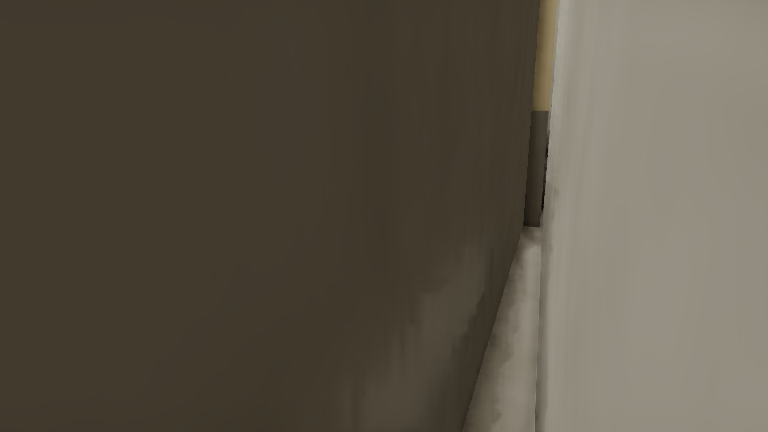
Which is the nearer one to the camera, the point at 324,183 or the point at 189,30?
the point at 189,30

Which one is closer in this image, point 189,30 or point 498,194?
point 189,30

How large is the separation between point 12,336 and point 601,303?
19.6 cm

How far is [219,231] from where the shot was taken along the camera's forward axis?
224mm

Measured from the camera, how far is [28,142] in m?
0.14

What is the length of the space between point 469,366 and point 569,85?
752 millimetres

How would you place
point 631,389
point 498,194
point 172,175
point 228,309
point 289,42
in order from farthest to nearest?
point 498,194 → point 289,42 → point 228,309 → point 172,175 → point 631,389

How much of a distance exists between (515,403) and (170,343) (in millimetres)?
1259

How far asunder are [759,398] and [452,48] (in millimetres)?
705

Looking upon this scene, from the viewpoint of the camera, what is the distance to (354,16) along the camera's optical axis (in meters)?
0.36

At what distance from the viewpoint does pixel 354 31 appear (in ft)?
1.18

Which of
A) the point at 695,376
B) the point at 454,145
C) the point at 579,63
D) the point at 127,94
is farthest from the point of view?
the point at 454,145

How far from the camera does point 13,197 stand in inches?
5.34

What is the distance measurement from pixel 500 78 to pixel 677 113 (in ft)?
4.59

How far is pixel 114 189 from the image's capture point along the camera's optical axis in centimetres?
16.7

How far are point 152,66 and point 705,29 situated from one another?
16.6cm

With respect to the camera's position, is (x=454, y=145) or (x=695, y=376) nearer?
(x=695, y=376)

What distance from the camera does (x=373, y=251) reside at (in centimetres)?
43.7

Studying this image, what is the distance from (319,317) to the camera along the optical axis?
0.34 meters

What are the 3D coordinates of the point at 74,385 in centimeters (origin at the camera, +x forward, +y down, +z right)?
(15.8, 5.3, -9.7)

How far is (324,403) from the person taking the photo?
0.36 metres

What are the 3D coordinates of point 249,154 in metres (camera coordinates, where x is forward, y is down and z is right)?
(0.242, -0.029, -0.064)

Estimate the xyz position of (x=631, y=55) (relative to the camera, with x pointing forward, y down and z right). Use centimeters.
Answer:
(17.1, -5.4, 8.4)
